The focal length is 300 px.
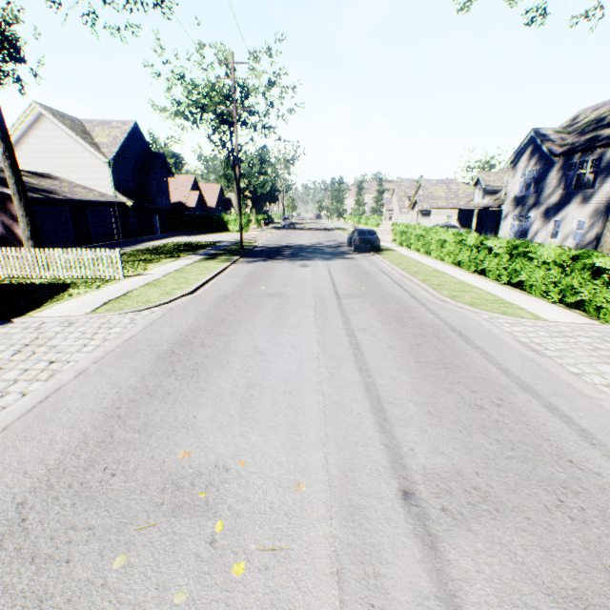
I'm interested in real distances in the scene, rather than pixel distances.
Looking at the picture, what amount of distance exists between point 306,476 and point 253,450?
2.52 ft

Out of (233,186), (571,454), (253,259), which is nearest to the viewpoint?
(571,454)

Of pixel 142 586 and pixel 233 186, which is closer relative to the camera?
pixel 142 586

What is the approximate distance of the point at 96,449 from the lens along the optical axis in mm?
3816

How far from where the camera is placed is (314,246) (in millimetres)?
25969

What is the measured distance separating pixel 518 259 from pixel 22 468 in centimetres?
1435

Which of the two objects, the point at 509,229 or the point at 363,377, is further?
the point at 509,229

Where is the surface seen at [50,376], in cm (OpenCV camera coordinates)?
(-453, 127, 544)

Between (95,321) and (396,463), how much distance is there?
802cm

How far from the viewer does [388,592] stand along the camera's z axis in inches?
95.4

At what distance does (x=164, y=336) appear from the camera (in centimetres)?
717

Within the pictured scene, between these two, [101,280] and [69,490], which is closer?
[69,490]

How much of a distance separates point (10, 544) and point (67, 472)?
795 millimetres

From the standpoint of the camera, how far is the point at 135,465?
11.8 feet

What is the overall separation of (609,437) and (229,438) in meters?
5.10

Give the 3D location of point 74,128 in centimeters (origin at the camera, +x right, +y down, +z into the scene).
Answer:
(-2046, -1571, 2711)

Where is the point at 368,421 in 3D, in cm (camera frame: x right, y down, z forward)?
(91, 168, 438)

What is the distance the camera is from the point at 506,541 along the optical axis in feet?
9.20

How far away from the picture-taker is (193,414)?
4496 mm

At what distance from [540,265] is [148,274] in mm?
15535

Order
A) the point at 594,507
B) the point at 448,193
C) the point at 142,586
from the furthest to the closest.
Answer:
the point at 448,193, the point at 594,507, the point at 142,586

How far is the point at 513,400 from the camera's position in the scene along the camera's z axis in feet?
16.0

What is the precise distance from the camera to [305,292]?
11336 mm
